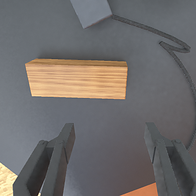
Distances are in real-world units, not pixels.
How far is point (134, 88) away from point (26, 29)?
0.181 metres

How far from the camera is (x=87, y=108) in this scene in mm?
275

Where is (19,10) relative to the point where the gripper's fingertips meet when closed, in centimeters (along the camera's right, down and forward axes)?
(-11.8, -15.2, 5.5)

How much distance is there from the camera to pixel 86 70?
0.208 meters

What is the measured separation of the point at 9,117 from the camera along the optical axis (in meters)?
0.298

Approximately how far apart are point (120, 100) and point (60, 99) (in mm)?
105

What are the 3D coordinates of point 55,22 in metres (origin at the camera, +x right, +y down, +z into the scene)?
(-0.059, -0.105, 0.219)

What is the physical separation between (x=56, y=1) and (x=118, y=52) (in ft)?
0.346

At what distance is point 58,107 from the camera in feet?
0.916

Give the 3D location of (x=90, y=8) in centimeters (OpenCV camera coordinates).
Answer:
(-0.8, -10.0, 17.4)

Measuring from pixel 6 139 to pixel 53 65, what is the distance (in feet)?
0.693

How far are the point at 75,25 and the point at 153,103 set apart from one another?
17.3 centimetres

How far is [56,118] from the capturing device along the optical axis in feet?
0.952

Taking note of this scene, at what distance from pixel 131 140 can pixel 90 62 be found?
17.1cm

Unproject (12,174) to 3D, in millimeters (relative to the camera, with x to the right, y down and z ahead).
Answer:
(-694, 628, 1323)

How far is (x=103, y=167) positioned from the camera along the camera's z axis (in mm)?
337

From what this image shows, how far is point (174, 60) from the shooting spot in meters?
0.222

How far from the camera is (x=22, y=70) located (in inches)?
10.03

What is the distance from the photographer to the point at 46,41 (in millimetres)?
231
